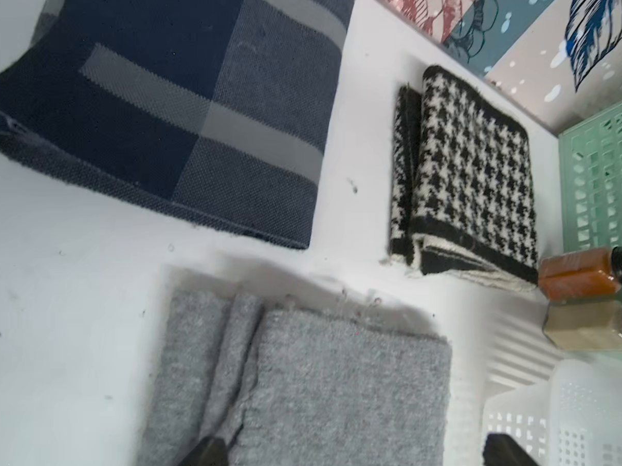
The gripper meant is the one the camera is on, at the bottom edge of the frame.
left or right from the jaws to the blue cloth located at (165, 97):
left
left or right from the jaws to the grey cloth located at (319, 392):
left
jaw tips to the blue cloth located at (165, 97) forward along the gripper's pointing direction (m):
0.22
distance from camera to the grey cloth located at (319, 392) (m):
0.25
